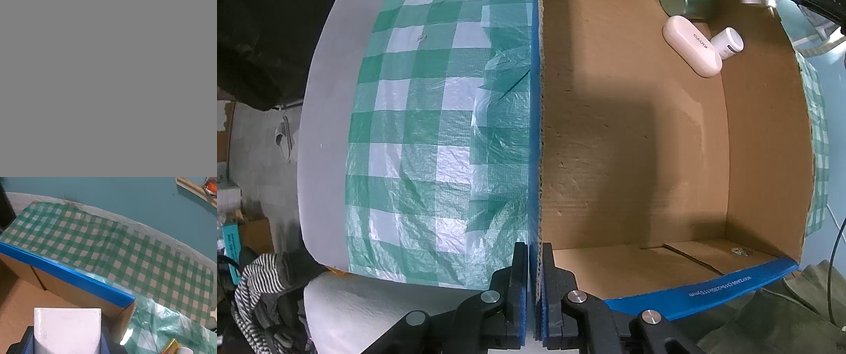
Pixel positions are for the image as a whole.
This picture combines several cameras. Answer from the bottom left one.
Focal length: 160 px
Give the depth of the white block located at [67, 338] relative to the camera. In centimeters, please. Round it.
10 centimeters.
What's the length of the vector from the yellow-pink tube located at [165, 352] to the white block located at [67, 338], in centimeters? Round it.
18 centimeters.
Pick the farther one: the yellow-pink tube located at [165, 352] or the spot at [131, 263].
The spot at [131, 263].
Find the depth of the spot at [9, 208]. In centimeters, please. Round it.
95 centimeters.
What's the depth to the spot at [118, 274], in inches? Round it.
25 inches.
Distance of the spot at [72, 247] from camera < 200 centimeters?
Yes.
